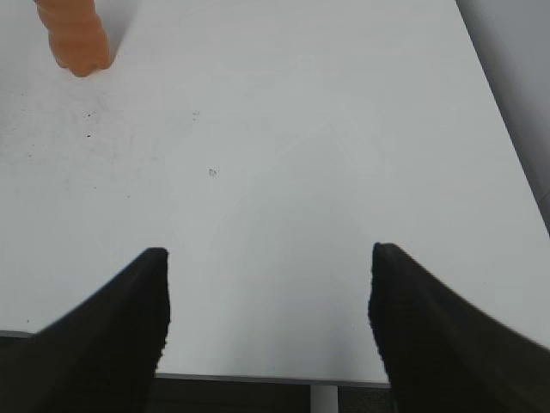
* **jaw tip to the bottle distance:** 17 inches
